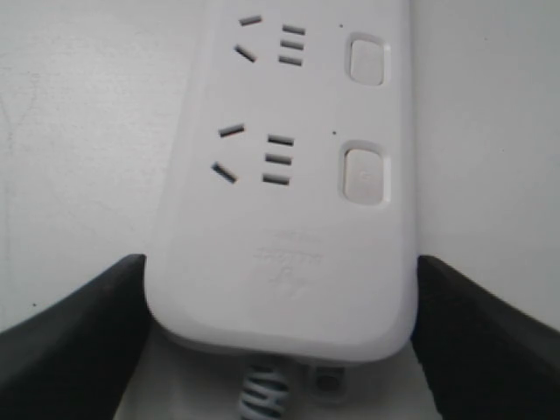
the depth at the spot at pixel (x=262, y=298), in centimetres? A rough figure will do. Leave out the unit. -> 9
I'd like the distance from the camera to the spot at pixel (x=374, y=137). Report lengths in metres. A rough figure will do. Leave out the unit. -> 0.12
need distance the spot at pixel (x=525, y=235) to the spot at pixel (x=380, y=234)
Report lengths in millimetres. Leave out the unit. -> 73
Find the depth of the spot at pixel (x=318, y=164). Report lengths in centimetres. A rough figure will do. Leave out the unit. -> 11
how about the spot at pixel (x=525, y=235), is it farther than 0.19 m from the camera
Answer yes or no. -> no
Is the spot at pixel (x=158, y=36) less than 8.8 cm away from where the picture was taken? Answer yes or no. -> no
